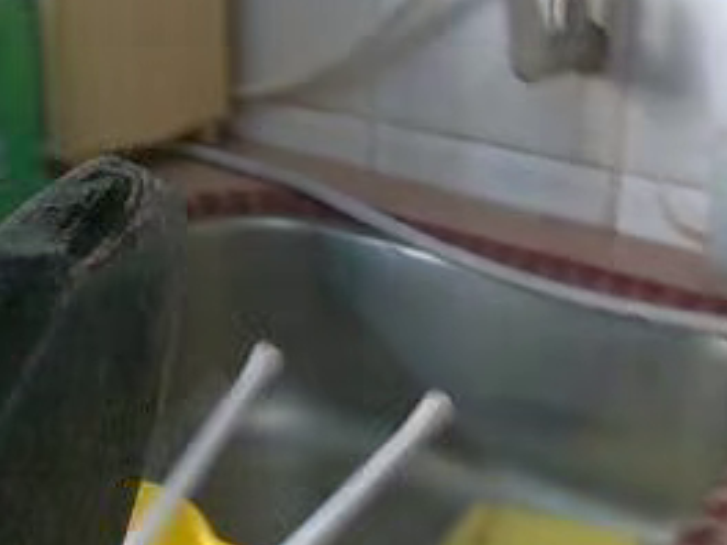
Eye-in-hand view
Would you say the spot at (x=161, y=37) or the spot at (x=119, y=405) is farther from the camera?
spot at (x=161, y=37)

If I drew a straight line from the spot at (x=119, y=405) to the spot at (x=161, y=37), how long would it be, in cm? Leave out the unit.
69.3

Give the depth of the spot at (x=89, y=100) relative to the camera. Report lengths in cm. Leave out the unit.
70.8

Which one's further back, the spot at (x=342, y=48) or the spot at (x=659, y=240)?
spot at (x=342, y=48)

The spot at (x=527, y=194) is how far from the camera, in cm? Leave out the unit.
70.4

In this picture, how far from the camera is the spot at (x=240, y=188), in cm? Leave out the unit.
73.3

